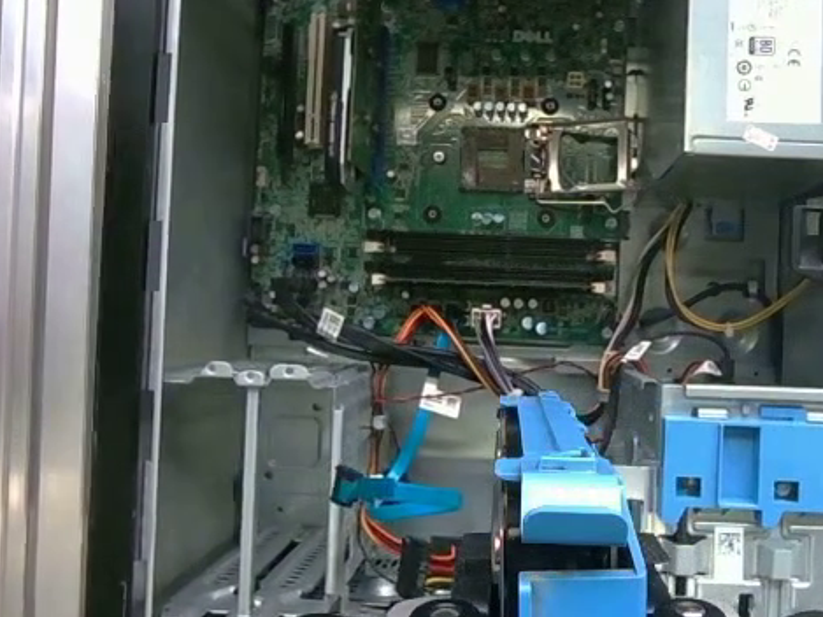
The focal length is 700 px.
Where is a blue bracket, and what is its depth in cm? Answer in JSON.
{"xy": [574, 505], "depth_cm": 12.3}
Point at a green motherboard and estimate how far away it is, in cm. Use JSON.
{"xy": [446, 132], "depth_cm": 46.0}
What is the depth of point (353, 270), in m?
0.459
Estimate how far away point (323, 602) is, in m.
0.330
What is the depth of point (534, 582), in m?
0.116
